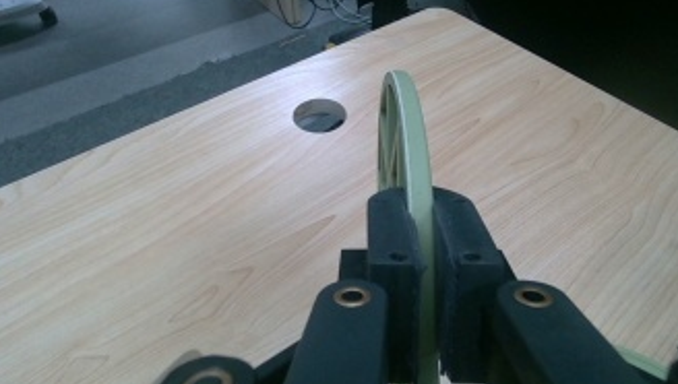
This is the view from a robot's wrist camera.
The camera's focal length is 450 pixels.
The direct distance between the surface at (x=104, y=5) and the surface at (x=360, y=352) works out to 81.3 inches.
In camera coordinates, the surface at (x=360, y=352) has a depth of 2.4 inches.
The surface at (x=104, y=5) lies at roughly 69.9 inches from the camera.
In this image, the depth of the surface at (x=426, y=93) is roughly 17.3 inches.
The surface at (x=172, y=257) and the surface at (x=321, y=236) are 4.1 inches apart.
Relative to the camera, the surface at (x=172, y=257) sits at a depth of 12.7 inches.
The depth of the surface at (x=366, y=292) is 2.9 inches.
